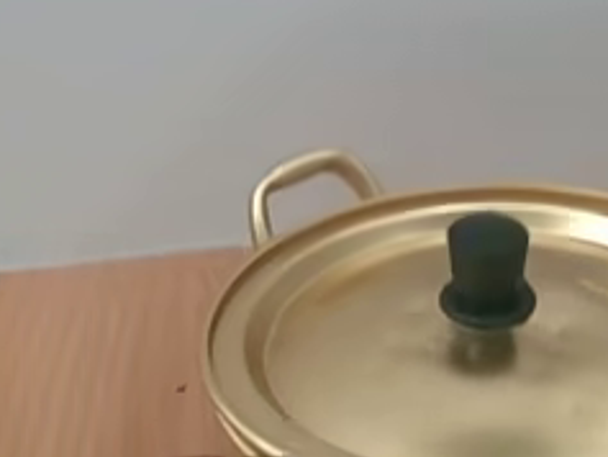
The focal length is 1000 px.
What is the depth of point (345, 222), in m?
0.35
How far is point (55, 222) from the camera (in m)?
0.49
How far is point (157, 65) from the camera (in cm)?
45.6
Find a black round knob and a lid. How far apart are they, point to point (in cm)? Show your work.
Black round knob: pixel (486, 299), depth ≈ 28.1 cm
Lid: pixel (509, 350), depth ≈ 27.4 cm
Difference in the image plane ≈ 1.5 cm
Depth difference = 28.1 - 27.4 = 0.7 cm
Straight-line distance = sqrt(difference in the image plane^2 + depth difference^2) = sqrt(1.5^2 + 0.7^2) = 1.7 cm
